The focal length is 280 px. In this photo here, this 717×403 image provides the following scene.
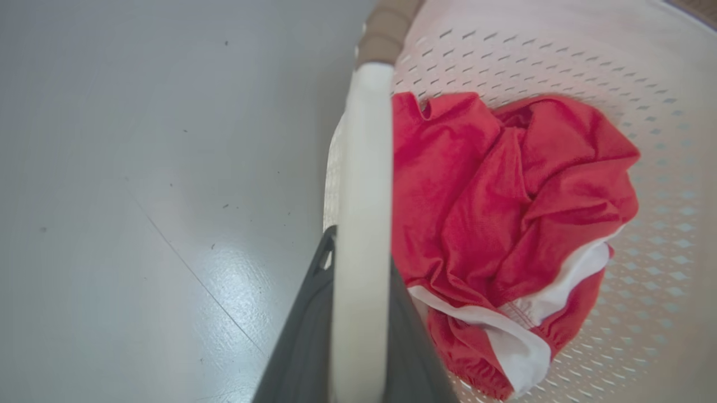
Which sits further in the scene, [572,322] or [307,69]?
[307,69]

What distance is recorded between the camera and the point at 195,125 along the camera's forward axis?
188 millimetres

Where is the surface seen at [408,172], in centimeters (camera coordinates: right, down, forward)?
(3.8, -1.5, 19.4)

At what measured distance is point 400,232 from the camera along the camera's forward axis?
0.193 m

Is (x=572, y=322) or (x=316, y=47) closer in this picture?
(x=572, y=322)

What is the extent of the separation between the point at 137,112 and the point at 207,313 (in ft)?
0.482

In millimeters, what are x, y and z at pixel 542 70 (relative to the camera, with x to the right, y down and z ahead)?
(109, -72, 155)

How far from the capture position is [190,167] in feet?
0.622

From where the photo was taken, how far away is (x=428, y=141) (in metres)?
0.194

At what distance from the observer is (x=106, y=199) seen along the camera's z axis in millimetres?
177

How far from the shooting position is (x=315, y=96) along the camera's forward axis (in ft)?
0.677

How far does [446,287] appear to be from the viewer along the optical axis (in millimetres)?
185

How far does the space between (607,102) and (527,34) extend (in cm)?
9.6

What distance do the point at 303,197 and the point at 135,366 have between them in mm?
166

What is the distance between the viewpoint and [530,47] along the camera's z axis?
138mm

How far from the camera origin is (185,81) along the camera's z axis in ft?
0.607

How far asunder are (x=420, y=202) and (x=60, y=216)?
241 mm

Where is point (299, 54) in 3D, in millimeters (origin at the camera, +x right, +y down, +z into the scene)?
(-42, -104, 202)

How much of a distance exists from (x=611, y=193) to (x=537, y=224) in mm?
48

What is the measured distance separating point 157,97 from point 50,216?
10.3cm
